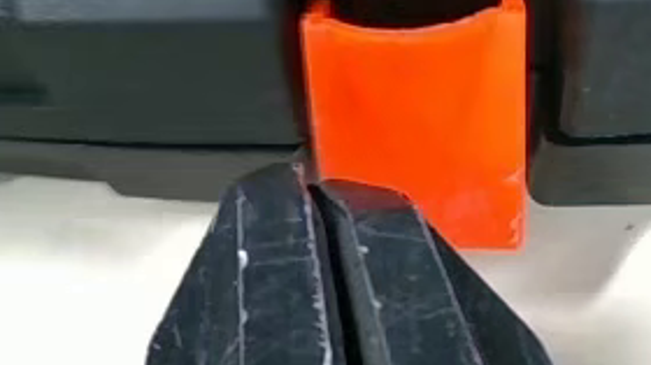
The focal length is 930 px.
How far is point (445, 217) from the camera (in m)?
0.13
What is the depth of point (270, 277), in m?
0.08
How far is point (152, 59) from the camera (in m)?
0.13
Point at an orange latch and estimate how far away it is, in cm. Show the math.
Pixel: (419, 110)
Endpoints: (310, 118), (526, 118)
Apparent span = 526 − 310 = 216 px
Physical span ≈ 2.9 cm
Distance from the camera = focal length × physical span ÷ apparent span = 930 × 2.9 ÷ 216 = 12.5 cm
